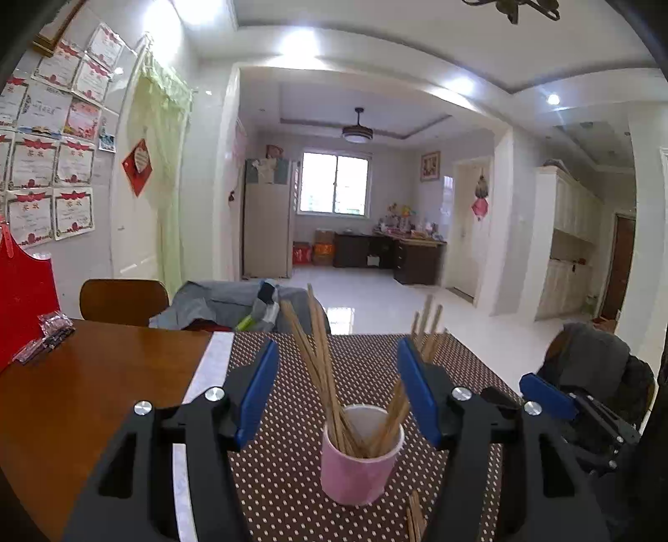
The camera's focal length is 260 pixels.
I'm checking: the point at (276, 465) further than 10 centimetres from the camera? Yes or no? Yes
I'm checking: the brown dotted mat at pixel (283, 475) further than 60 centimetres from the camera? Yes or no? No
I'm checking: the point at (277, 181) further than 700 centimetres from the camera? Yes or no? No
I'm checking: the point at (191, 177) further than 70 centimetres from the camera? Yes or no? Yes
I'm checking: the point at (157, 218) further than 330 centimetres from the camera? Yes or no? No
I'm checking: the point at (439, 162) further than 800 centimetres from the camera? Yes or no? No
